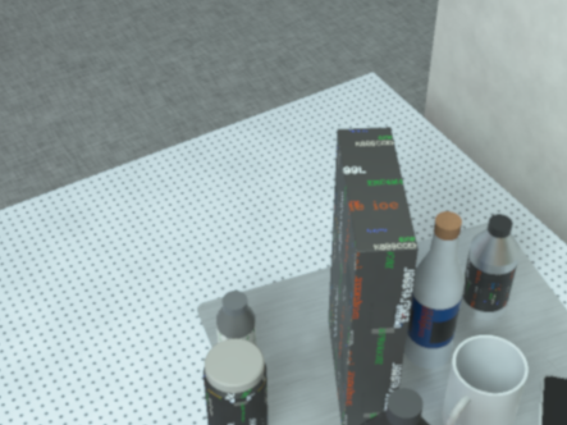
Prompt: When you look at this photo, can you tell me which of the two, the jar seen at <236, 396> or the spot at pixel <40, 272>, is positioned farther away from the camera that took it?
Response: The spot at pixel <40, 272>.

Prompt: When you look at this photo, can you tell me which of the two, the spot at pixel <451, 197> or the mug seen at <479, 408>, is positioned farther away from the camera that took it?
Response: The spot at pixel <451, 197>.

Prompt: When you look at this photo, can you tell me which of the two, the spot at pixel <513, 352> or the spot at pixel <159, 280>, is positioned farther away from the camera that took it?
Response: The spot at pixel <159, 280>.

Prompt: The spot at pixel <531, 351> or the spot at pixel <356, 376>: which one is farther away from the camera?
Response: The spot at pixel <531, 351>.

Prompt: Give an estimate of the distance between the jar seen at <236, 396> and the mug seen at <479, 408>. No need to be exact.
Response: About 11 inches.

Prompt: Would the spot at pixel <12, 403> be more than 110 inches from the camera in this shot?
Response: No.

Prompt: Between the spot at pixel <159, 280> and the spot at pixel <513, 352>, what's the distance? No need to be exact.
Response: About 19 inches.

